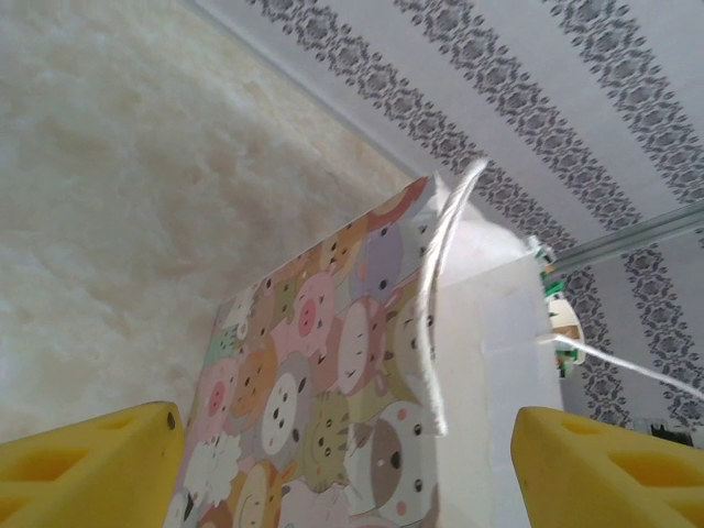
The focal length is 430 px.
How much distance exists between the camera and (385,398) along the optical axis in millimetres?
201

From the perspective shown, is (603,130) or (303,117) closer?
(303,117)

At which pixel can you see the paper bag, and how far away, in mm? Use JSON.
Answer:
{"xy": [320, 375], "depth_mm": 253}

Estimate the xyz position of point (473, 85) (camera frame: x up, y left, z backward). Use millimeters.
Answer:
(279, -197, -657)

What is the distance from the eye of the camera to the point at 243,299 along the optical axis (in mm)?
390

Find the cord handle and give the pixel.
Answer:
(422, 314)

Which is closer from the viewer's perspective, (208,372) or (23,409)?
(23,409)

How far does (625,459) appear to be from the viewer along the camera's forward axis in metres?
0.070

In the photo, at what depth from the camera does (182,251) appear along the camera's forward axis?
42.3 cm

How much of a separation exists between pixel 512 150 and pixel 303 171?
0.399 meters

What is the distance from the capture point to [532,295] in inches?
11.60

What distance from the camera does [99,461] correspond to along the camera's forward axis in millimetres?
65

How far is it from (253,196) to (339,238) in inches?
9.55

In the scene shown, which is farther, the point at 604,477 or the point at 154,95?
the point at 154,95

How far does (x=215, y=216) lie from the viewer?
0.463 m

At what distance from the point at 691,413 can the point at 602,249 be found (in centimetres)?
36.0

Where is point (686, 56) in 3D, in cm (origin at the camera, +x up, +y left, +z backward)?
(29.3, -47.5, -59.4)

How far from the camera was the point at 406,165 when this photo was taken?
2.562 ft

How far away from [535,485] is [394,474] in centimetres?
10.5
